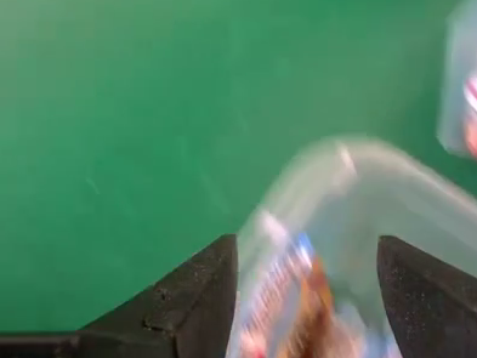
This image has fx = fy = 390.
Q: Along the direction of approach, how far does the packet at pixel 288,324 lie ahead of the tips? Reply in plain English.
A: The along-axis distance from the fingertips to the packet at pixel 288,324 works out to 3.8 centimeters.
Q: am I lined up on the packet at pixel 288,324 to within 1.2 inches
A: no
